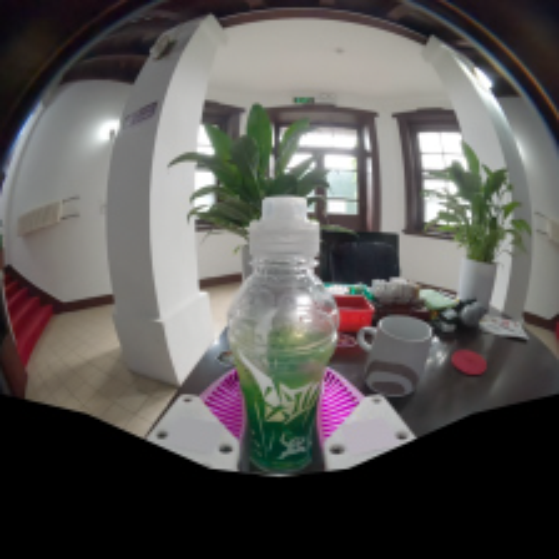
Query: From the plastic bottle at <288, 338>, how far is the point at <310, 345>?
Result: Approx. 1 centimeter
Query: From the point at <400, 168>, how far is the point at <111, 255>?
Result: Approx. 420 centimeters
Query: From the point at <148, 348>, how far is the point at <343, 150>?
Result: Approx. 423 centimeters
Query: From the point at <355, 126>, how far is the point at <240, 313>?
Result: Approx. 466 centimeters
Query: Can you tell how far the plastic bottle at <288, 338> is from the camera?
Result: Approx. 8 centimeters
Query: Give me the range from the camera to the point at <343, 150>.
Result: Approx. 352 centimeters
